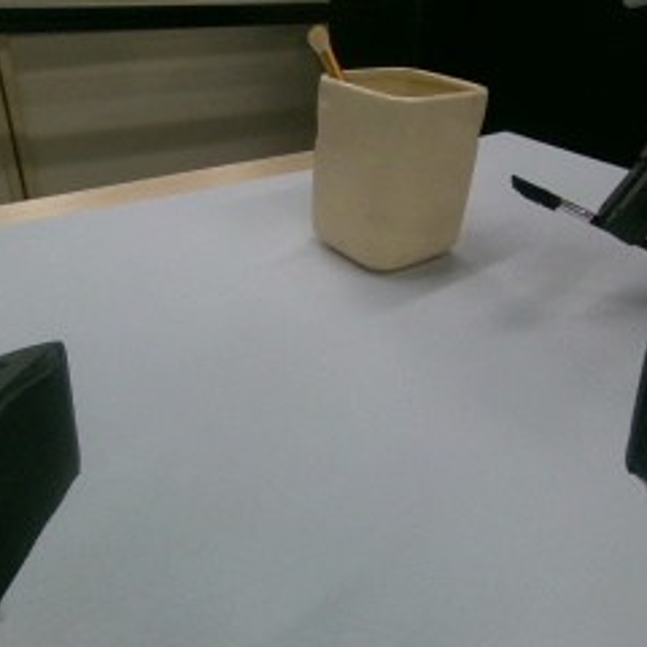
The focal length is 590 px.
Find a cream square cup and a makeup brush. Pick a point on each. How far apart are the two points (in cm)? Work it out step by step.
Cream square cup: at (403, 114), depth: about 31.6 cm
Makeup brush: at (319, 33), depth: about 35.3 cm
Gap in the image plane: about 7.6 cm
Depth gap = 35.3 - 31.6 = 3.7 cm
Straight-line distance = sqrt(gap in the image plane^2 + depth gap^2) = sqrt(7.6^2 + 3.7^2) = 8.5 cm
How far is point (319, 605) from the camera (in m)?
0.186
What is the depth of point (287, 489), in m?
0.226
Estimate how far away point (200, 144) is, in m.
1.689
